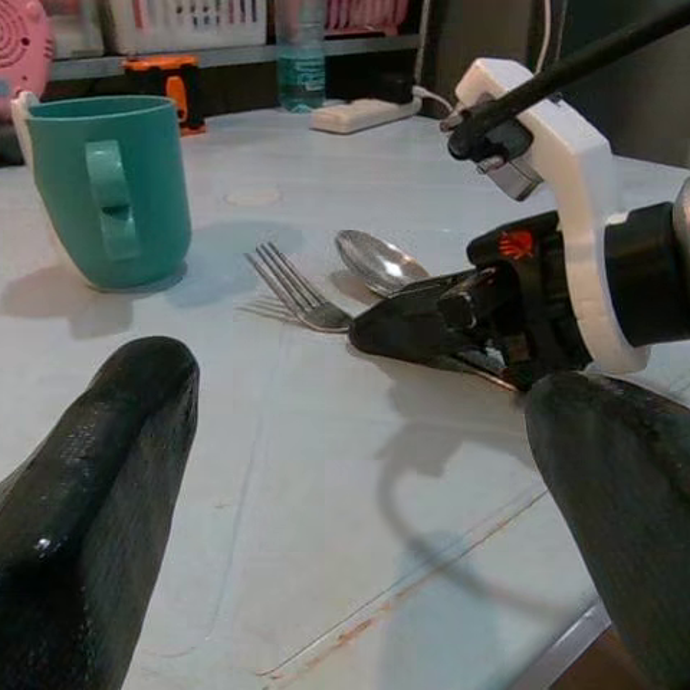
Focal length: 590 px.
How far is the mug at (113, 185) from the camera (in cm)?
29.9
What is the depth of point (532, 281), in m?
0.20
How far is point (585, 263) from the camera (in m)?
0.19
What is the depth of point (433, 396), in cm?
24.6
